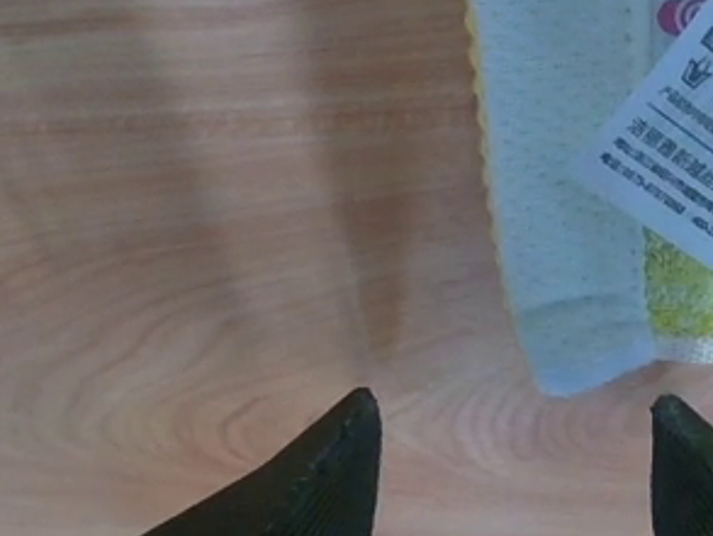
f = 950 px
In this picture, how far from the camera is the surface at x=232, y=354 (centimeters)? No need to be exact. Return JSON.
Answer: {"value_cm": 16}
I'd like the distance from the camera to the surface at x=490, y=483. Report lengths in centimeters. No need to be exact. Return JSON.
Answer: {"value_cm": 17}
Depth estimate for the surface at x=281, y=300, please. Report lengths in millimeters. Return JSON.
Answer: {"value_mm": 149}
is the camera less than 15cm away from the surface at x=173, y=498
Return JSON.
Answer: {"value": false}
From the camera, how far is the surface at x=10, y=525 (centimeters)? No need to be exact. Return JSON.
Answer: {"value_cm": 21}
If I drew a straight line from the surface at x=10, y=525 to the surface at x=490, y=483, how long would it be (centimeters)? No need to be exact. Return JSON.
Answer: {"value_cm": 10}
